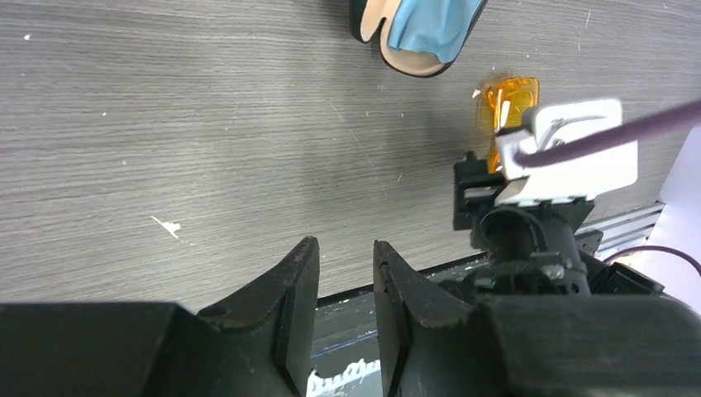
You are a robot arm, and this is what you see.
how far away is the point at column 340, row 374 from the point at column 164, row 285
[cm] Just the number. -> 23.1
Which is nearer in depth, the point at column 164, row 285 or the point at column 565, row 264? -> point at column 565, row 264
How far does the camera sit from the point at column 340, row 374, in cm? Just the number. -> 40.1
